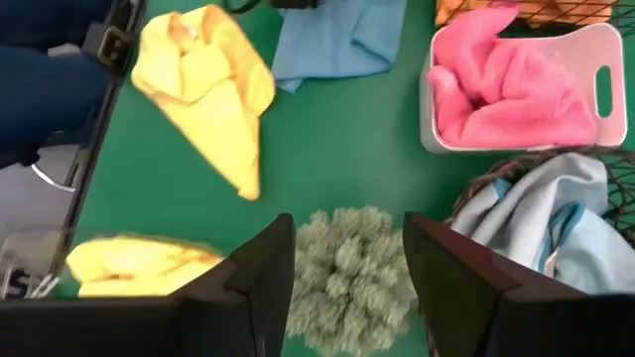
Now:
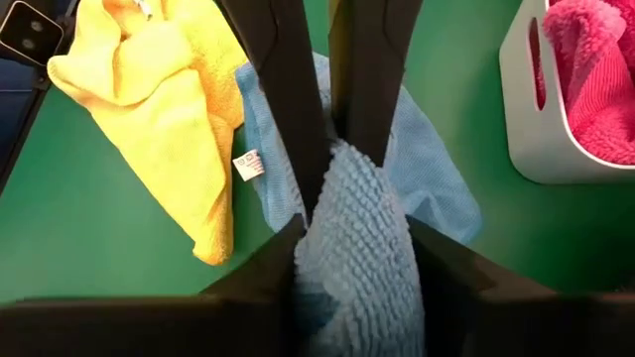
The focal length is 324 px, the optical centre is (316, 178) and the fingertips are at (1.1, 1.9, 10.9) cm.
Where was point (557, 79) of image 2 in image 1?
[433, 107]
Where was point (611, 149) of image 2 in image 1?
[453, 140]
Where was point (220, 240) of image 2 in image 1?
[255, 187]
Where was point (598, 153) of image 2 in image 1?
[447, 142]
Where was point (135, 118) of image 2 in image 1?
[195, 110]
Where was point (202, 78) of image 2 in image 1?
[236, 84]
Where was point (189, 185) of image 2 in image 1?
[233, 154]
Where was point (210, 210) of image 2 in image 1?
[248, 170]
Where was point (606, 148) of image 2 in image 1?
[451, 140]
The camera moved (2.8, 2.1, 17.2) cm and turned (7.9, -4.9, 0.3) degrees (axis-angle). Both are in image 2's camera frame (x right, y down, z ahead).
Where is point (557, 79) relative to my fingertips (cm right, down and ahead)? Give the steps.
Match in image 1: (433, 107)
Lens distortion: small
With the camera's turn undone = (433, 107) rotated by (-7.9, 4.9, -0.3) degrees = (462, 150)
Disparity in x = 462 - 557 = -95 px
Pixels from centre = 462 - 316 = 146 px
Depth = (focal length * move right - pixels from centre * move ahead) / disparity = (324 * 2.8 - 146 * 17.2) / (-95) = (907.2 - 2511.2) / (-95) = -1604 / (-95) = 16.9 cm
Right of the camera: about 12.8 cm
Down from the camera: about -5.2 cm
From the fingertips = (right, down, depth) - fingertips = (12.8, -5.2, 16.9) - (1.1, 1.9, 10.9) = (11.7, -7.1, 6.0) cm
Between the fingers? no
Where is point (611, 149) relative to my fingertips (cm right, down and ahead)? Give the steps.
Match in image 1: (453, 140)
Lens distortion: small
With the camera's turn undone = (453, 140) rotated by (-7.9, 4.9, -0.3) degrees = (486, 183)
Disparity in x = 486 - 611 = -125 px
Pixels from centre = 486 - 316 = 170 px
Depth = (focal length * move right - pixels from centre * move ahead) / disparity = (324 * 2.8 - 170 * 17.2) / (-125) = (907.2 - 2924) / (-125) = -2016.8 / (-125) = 16.1 cm
Right of the camera: about 14.9 cm
Down from the camera: about -1.5 cm
From the fingertips = (right, down, depth) - fingertips = (14.9, -1.5, 16.1) - (1.1, 1.9, 10.9) = (13.8, -3.4, 5.2) cm
Between the fingers? no
